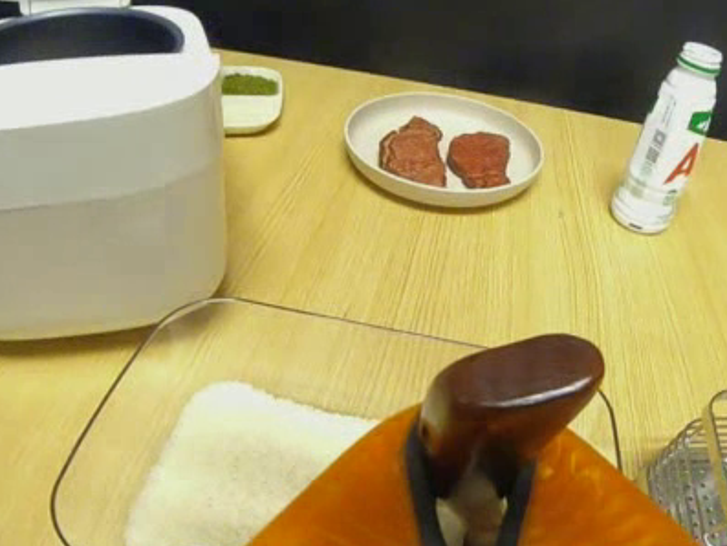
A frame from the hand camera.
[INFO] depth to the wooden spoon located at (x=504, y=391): 4.0 inches
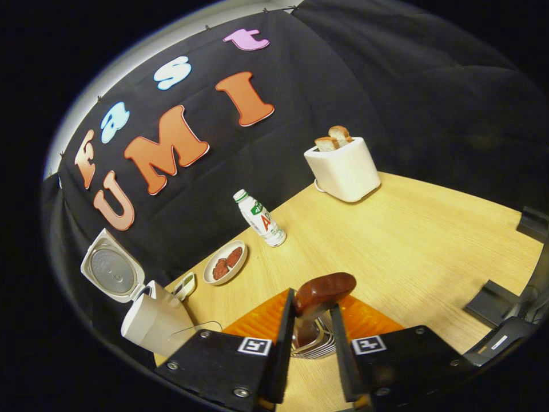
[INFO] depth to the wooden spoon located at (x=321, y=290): 3.7 inches
